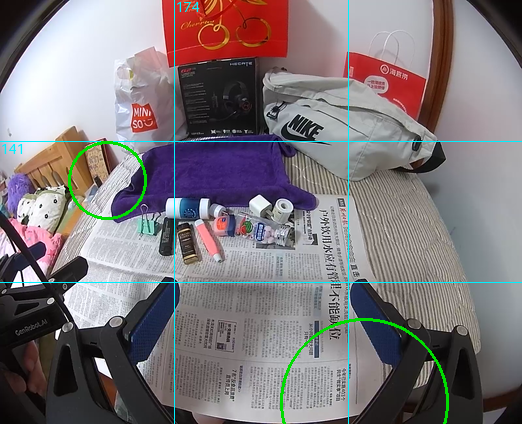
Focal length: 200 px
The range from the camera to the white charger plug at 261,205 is 12.8 inches.
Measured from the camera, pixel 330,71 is 17.2 inches away.
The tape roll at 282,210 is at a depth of 12.2 inches.
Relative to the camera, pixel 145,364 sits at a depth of 6.9 inches.
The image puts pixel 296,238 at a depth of 12.3 inches.
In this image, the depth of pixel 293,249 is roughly 11.8 inches.
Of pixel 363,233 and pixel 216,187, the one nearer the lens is pixel 363,233.
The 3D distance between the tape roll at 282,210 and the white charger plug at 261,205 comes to 1.5 inches.
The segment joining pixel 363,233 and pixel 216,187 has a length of 11.4 inches.
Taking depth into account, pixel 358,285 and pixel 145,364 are 10.4 inches apart.
